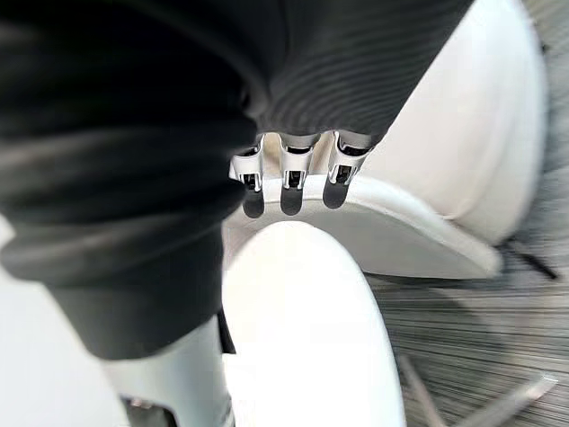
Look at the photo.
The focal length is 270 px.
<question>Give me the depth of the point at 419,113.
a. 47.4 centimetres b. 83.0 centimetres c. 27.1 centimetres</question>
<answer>a</answer>
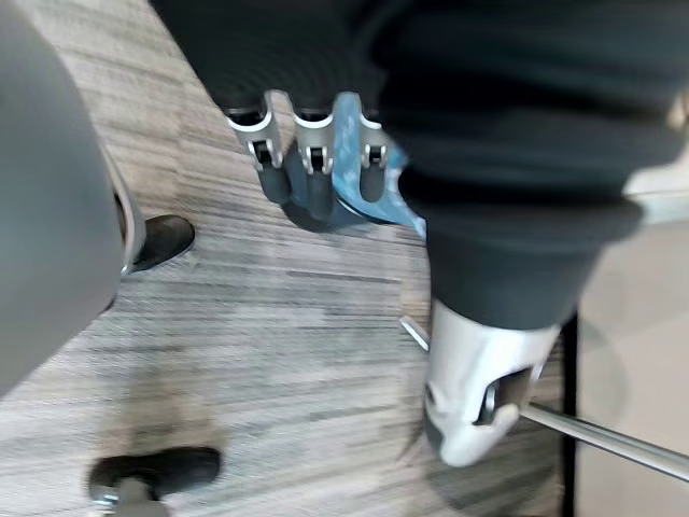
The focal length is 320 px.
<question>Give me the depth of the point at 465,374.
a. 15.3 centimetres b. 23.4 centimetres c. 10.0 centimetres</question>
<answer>c</answer>
